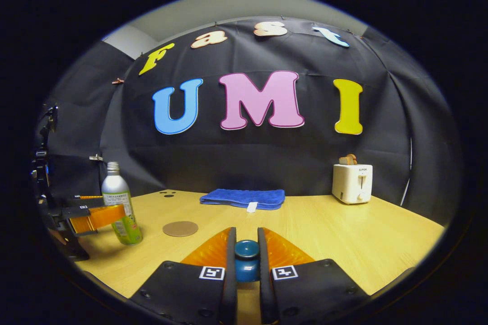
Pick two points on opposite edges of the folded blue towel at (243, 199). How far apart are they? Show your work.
Physical size ≈ 37.3 cm
Edges: (199, 199), (284, 200)
Size in the image = √((284 − 199)² + (200 − 199)²) = 85 px
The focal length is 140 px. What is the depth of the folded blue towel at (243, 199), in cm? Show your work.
Depth = focal length × physical size / size in the image = 140 × 37.3 / 85 = 61.4 cm
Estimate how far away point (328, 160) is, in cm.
63.5
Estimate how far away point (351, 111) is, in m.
0.511
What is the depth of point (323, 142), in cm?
61.5
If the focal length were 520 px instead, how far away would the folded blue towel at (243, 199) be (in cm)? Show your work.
Depth = focal length × physical size / size in the image = 520 × 37.3 / 85 = 228.2 cm
